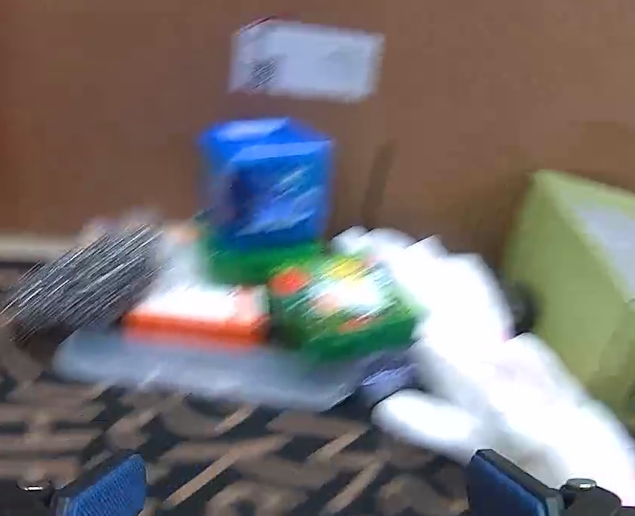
[request] Find the real distance, not the image one, between the surface at (262, 412) and the surface at (431, 98).
[reply] around 21.5 centimeters
[request] What is the depth value of the surface at (268, 193)?
[reply] around 27.9 centimeters
[request] Let me check the distance from the surface at (110, 304) to the surface at (199, 180).
[reply] around 11.8 centimeters
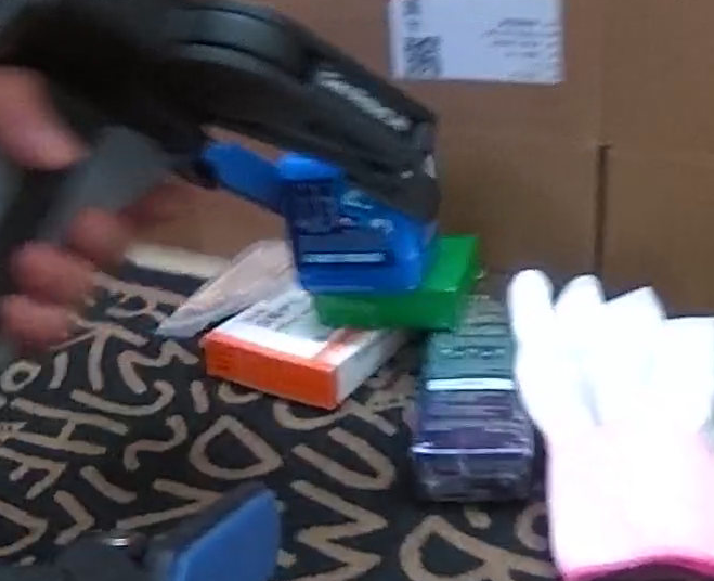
[request] Find the real distance, not the image one, between the surface at (550, 270) and the surface at (78, 150).
[reply] around 24.6 centimeters
[request] What is the depth value of the surface at (390, 491)?
[reply] around 28.2 centimeters
[request] Let me check the distance from the surface at (390, 491) to the surface at (515, 35).
[reply] around 19.5 centimeters
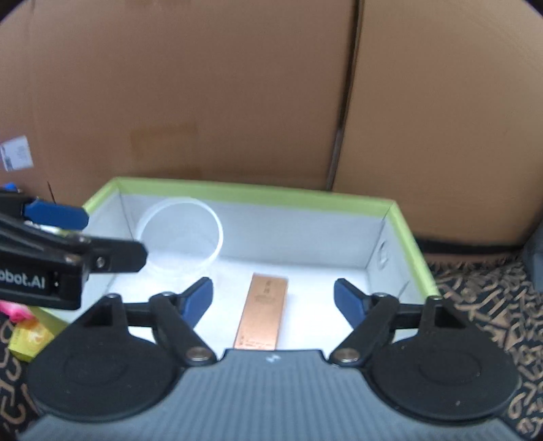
[request] Find the real distance, not the image one, between the surface at (463, 75) and the surface at (217, 18).
[reply] around 26.5 centimeters
[request] What is the depth value of the surface at (217, 18)?
[reply] around 17.2 centimeters
[request] Let me check the distance from the surface at (173, 95) to the surface at (214, 274).
[reply] around 19.2 centimeters
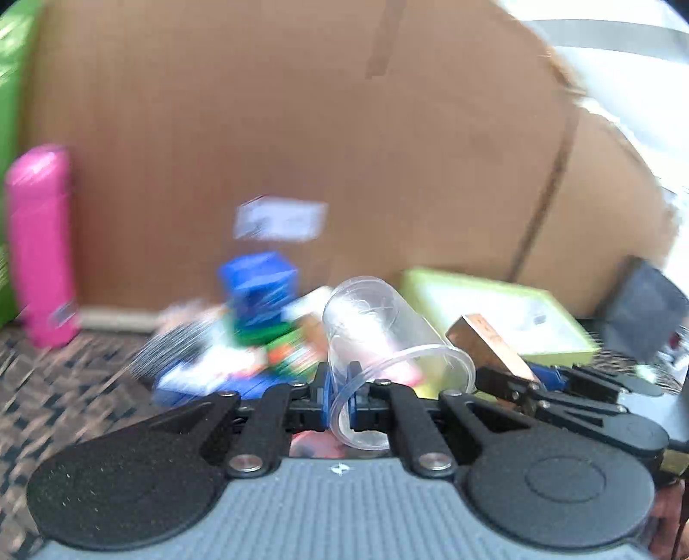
[request] Find the real distance, not the image one, between the surface at (195, 64) and the surface at (381, 46).
[reply] around 18.2 centimeters
[request] What is the depth value of the surface at (381, 46)?
[reply] around 25.1 centimeters
[request] Let me check the distance from the surface at (193, 178) to the surface at (588, 462).
[reply] around 33.7 centimeters
